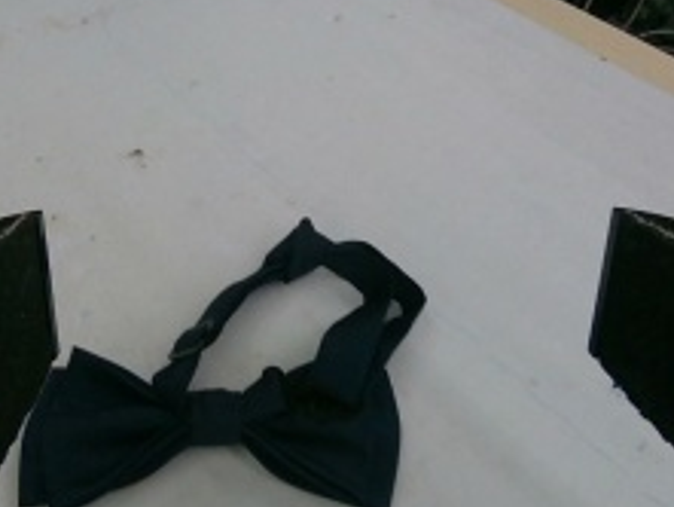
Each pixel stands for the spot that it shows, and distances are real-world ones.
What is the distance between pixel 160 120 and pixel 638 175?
8.86 inches

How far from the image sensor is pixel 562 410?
24.2 cm

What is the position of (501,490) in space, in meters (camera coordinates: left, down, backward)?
(-0.051, 0.074, -0.221)

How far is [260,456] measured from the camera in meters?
0.209

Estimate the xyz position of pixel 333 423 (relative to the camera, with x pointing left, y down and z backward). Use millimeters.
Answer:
(2, 53, -211)

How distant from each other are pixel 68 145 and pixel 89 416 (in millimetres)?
142

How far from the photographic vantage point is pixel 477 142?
1.069ft

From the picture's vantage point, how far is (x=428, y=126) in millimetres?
328

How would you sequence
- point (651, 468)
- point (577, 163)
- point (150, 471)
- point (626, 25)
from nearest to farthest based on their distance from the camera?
point (150, 471) < point (651, 468) < point (577, 163) < point (626, 25)

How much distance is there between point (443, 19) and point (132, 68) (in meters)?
0.182

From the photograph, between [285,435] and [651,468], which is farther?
[651,468]

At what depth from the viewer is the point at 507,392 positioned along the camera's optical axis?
24.3 cm

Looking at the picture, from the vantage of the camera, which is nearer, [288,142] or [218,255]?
[218,255]

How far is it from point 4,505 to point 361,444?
11.0 centimetres

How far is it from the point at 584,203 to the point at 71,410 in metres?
0.230

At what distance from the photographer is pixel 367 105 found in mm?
332

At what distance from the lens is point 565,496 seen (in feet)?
0.730

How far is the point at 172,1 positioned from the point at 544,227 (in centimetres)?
24.1

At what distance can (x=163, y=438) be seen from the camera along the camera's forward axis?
7.97 inches

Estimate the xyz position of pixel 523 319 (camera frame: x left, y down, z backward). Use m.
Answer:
(-0.069, 0.024, -0.264)

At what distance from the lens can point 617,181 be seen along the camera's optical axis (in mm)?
320

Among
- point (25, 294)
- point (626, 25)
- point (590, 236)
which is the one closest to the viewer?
point (25, 294)

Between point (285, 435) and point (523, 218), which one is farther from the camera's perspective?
point (523, 218)
